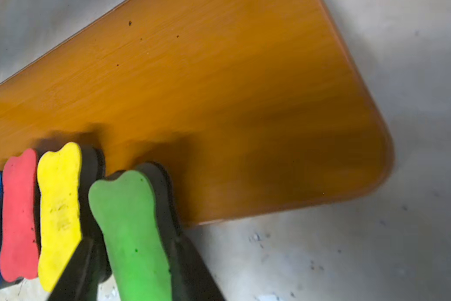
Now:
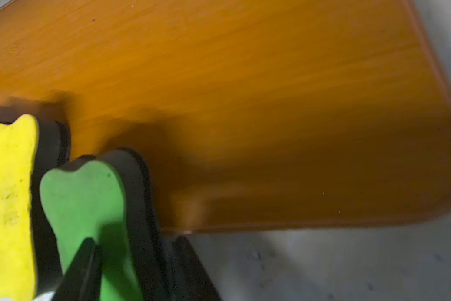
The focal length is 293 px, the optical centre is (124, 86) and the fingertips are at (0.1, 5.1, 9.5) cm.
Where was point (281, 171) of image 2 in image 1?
[267, 169]
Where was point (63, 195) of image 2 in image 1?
[107, 199]
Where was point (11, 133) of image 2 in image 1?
[59, 158]
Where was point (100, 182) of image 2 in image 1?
[135, 186]
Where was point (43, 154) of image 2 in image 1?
[86, 172]
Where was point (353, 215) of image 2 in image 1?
[319, 196]
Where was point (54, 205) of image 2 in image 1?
[100, 208]
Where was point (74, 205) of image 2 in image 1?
[116, 206]
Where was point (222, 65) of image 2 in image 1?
[219, 94]
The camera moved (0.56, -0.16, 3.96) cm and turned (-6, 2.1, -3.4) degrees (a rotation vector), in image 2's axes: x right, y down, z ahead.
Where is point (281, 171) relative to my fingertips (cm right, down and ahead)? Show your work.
In image 1: (267, 169)
Lens distortion: small
Without the rotation = (267, 169) rotated by (6, -2.1, 3.4) degrees = (247, 143)
Shift in x = 247 − 281 = -34 px
Pixels from centre = 247 − 124 = 123 px
Depth = (focal length × move right − pixels from centre × move ahead) ÷ shift = (293 × 0.56 − 123 × 3.96) ÷ (-34) = (164.08 − 487.08) ÷ (-34) = -323 ÷ (-34) = 9.5 cm
Right of the camera ≈ 5.1 cm
Down from the camera ≈ 2.6 cm
Offset = (right, down, depth) − fingertips = (5.1, 2.6, 9.5) − (0.1, 5.1, 9.5) = (5.0, -2.5, 0.0) cm
Between the fingers? no
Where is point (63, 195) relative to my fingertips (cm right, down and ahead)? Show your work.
In image 1: (107, 199)
Lens distortion: small, but non-square pixels can throw off triangulation
Estimated depth ≈ 10.4 cm
Right of the camera ≈ -2.2 cm
Down from the camera ≈ 3.6 cm
Offset = (right, down, depth) − fingertips = (-2.2, 3.6, 10.4) − (0.1, 5.1, 9.5) = (-2.3, -1.5, 0.9) cm
Between the fingers? maybe
